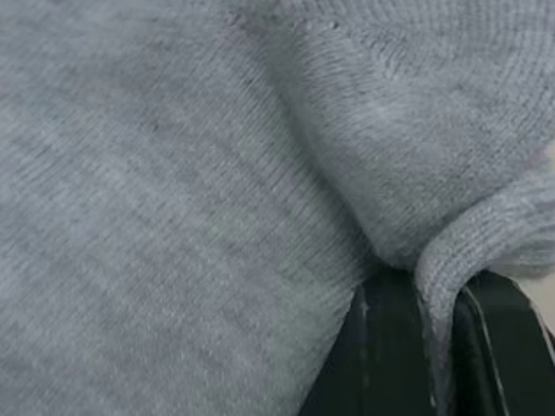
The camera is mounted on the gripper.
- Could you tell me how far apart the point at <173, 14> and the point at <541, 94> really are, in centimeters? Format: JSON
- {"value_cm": 4.6}
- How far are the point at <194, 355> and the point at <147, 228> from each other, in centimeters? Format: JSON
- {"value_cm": 1.7}
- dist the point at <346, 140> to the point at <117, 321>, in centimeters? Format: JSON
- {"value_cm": 3.4}
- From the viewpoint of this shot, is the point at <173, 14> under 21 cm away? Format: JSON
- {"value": true}
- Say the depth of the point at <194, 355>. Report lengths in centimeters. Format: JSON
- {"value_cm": 8.2}
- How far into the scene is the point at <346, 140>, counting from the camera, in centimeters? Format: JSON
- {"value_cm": 8.3}
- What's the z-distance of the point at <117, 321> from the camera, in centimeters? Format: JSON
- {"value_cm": 8.2}
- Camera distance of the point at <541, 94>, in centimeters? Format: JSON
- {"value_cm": 7.7}
